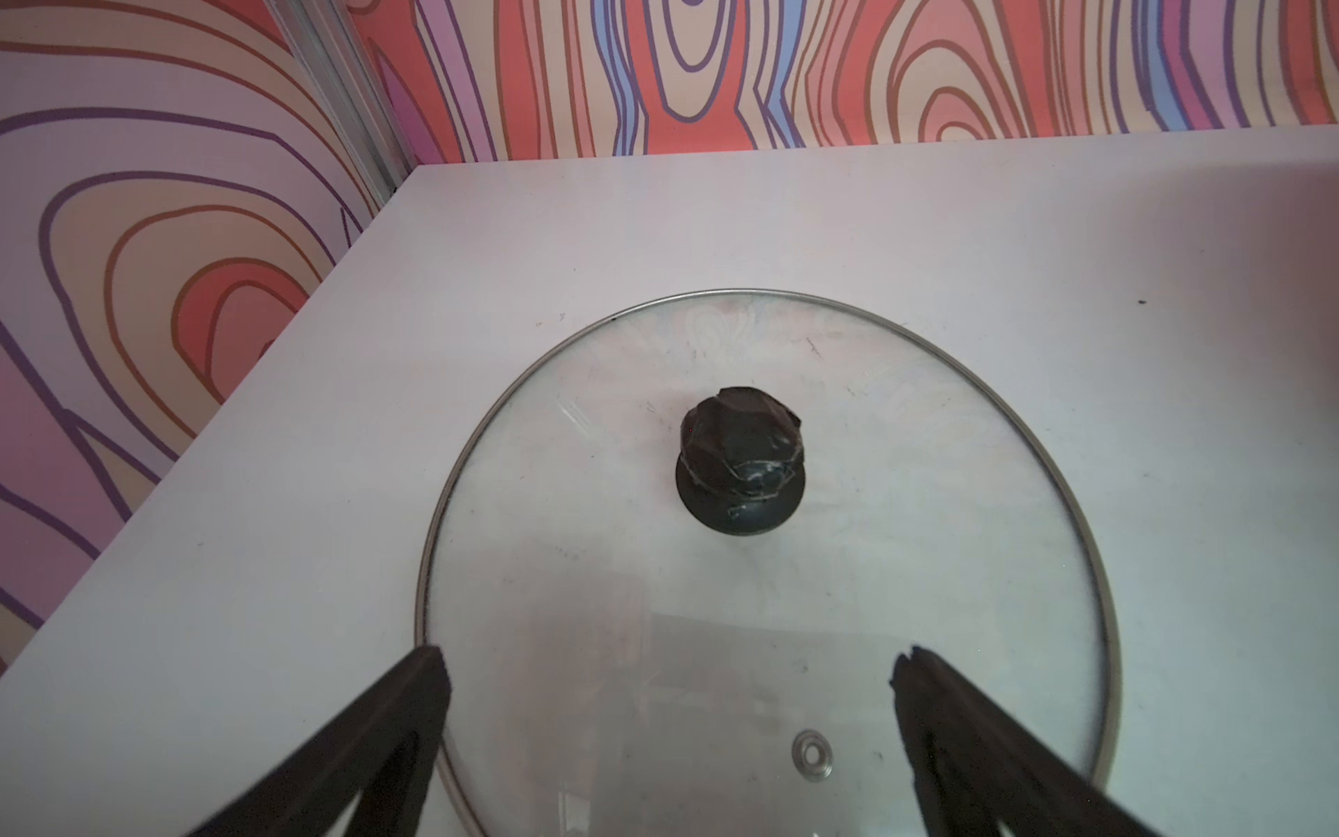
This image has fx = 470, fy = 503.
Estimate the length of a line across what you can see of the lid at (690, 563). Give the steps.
True span ≈ 24.8 cm
Opposite edges: (425, 563), (1097, 563)
Span in pixels = 1097 - 425 = 672 px
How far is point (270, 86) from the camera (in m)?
0.322
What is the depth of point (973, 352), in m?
0.228
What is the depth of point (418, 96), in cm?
38.7
